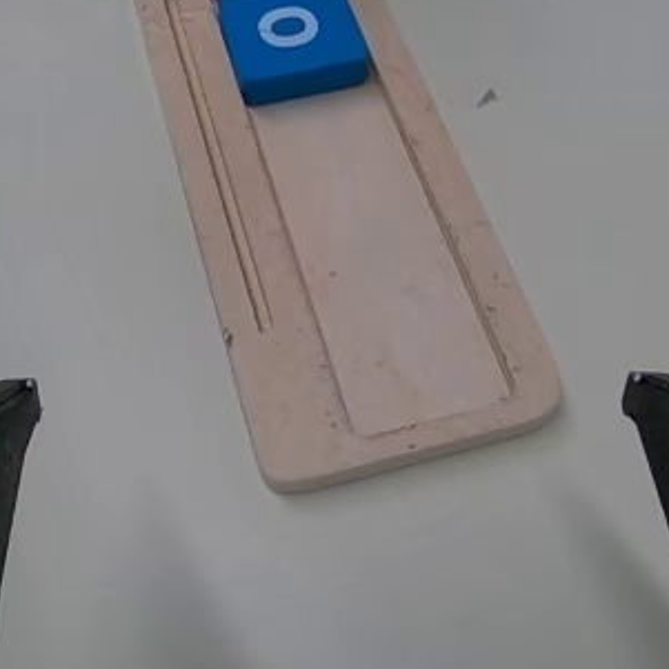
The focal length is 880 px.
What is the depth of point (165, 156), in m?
0.202
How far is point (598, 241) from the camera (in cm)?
18.7
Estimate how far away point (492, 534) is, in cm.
16.0
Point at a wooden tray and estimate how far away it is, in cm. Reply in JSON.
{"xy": [387, 347], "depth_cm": 17.5}
